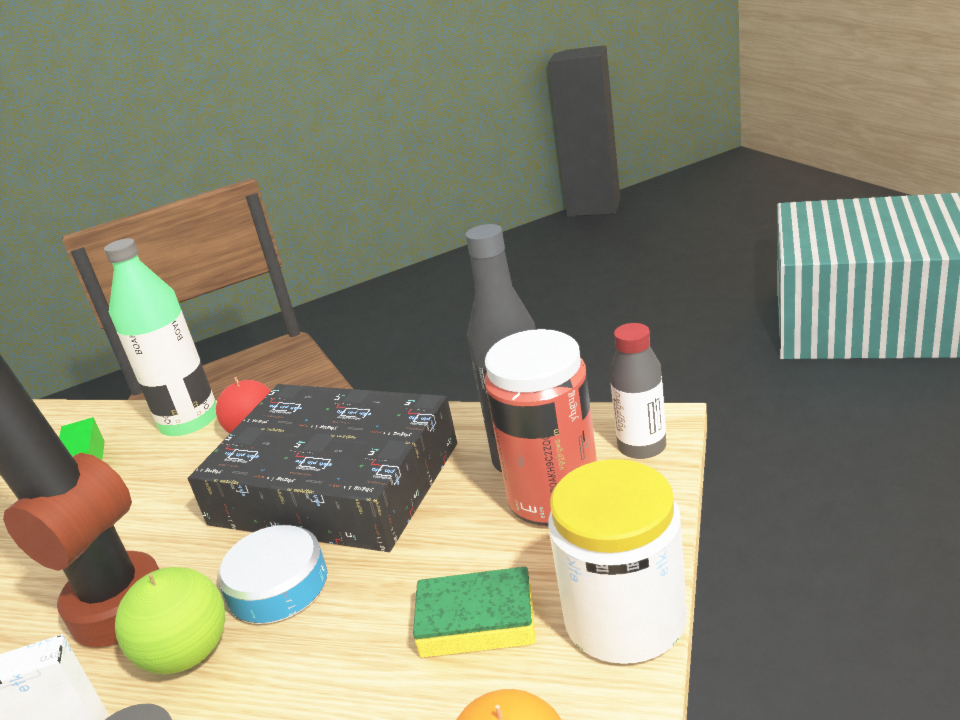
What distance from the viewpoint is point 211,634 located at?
2.206 ft

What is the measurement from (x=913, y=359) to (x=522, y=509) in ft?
6.76

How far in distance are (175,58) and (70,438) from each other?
89.39 inches

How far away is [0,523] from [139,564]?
24.3cm

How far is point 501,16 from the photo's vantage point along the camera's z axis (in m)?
3.34

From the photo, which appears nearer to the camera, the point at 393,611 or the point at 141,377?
the point at 393,611

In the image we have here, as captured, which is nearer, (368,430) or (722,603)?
(368,430)

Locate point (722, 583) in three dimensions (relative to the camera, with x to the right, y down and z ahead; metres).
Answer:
(0.509, 0.469, 1.887)

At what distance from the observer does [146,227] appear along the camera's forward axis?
1926 millimetres

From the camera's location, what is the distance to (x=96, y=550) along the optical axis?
702 millimetres

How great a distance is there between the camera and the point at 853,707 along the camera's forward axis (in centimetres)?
159.1

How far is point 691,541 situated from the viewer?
2.361 ft

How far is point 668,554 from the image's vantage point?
58.7 cm

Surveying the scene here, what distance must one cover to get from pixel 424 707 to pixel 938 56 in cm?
317.1

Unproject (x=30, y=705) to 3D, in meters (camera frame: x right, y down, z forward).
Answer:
(-0.305, 0.234, 0.610)

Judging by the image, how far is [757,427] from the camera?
2.32 meters

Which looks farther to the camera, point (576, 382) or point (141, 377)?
point (141, 377)
